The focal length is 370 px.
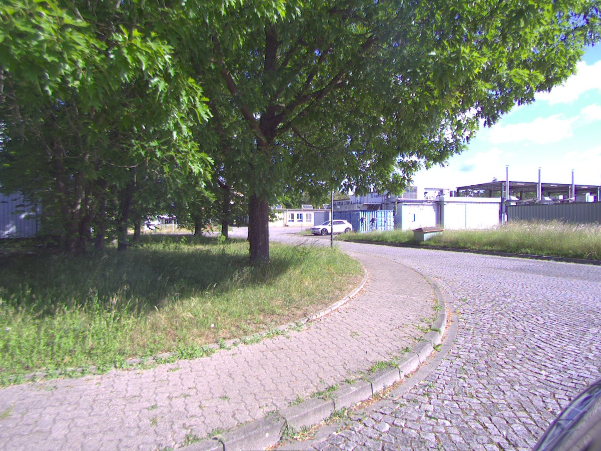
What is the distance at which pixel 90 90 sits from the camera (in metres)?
2.27

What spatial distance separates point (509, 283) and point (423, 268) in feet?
10.7

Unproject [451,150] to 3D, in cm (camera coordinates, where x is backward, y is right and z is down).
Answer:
(-912, 360, -171)

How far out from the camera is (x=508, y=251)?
18.4m

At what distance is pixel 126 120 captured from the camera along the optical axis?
3.18 m

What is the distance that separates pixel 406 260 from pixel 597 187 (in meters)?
77.7

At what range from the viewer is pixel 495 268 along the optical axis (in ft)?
39.9

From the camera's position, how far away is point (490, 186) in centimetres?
6062

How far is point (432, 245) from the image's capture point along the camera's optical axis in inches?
895

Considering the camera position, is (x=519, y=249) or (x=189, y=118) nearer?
(x=189, y=118)

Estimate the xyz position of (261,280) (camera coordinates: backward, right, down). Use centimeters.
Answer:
(-760, -81, 107)

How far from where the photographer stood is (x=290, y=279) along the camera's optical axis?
307 inches

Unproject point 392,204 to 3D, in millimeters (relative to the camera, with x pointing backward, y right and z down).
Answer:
(-46343, 11188, -2500)

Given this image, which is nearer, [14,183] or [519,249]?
[14,183]

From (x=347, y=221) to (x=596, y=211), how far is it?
876 inches

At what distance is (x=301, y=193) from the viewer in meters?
7.11

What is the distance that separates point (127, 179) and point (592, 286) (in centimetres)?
981

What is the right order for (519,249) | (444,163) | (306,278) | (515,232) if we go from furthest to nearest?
(515,232), (519,249), (444,163), (306,278)

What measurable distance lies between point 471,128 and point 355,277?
13.8ft

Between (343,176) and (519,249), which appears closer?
(343,176)

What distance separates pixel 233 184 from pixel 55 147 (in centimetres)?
727

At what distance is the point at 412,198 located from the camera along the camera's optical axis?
45.4 metres

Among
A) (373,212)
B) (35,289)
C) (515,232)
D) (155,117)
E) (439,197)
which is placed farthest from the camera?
(439,197)
